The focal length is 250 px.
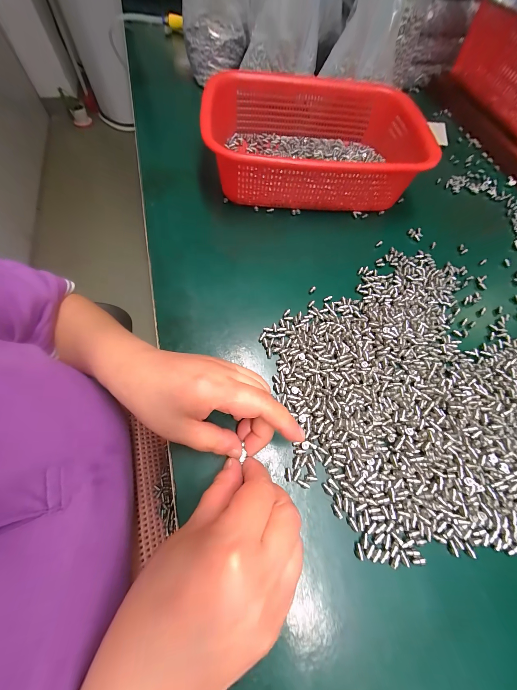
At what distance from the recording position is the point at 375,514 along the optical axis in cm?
19.3

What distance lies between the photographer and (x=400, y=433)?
21.8cm

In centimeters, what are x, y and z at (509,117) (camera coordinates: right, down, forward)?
(41.5, -37.7, 41.2)

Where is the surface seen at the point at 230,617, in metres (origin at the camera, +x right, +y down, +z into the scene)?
(-0.012, 0.122, 0.111)

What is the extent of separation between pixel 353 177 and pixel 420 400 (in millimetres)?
259

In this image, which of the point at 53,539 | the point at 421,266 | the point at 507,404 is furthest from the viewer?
the point at 421,266

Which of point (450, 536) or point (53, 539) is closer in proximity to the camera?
point (53, 539)

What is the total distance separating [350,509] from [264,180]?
1.126 feet

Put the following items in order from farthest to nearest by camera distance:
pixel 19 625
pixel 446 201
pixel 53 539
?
pixel 446 201 → pixel 53 539 → pixel 19 625

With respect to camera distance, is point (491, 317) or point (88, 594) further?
point (491, 317)

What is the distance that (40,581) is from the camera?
147 millimetres

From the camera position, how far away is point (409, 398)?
0.234 metres

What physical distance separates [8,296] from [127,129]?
91.02 inches

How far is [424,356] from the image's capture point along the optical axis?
10.01 inches

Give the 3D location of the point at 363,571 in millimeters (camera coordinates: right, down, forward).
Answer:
(76, 164, 180)

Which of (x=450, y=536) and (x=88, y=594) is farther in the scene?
(x=450, y=536)

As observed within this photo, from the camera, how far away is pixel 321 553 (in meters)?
0.184

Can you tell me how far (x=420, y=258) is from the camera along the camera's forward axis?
0.317 meters

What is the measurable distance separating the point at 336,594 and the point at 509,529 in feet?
0.472

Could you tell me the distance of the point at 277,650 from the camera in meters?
0.160

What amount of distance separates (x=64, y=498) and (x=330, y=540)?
19.5 cm

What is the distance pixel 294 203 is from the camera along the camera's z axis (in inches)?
13.08

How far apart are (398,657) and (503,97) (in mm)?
743
